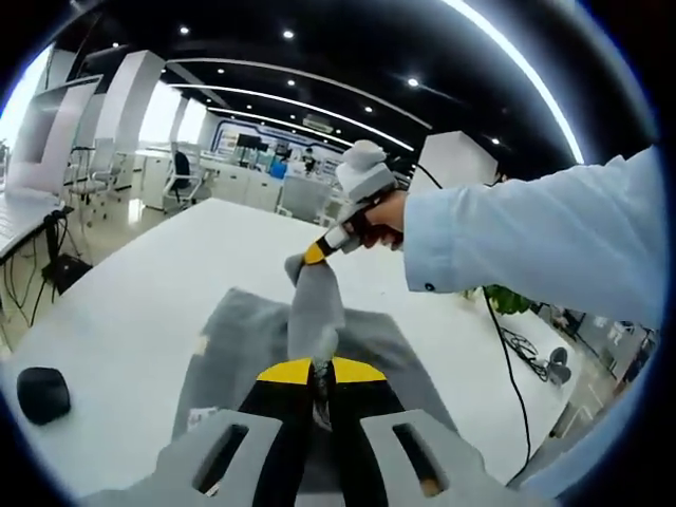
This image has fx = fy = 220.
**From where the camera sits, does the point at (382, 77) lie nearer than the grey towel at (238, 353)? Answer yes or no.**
No

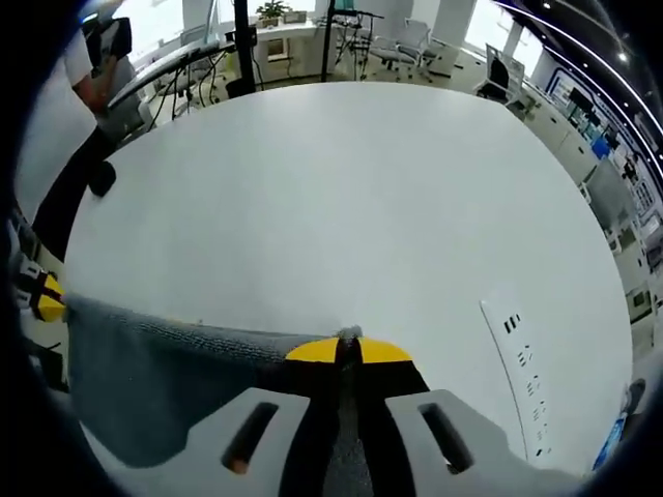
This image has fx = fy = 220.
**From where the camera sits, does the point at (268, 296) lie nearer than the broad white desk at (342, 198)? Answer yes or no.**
Yes

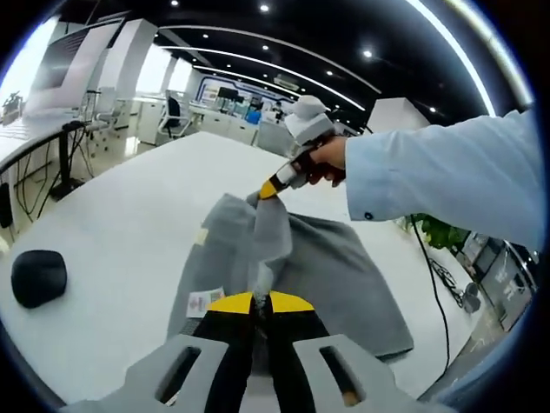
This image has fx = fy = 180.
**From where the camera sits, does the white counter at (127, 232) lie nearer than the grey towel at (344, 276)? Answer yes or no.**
Yes

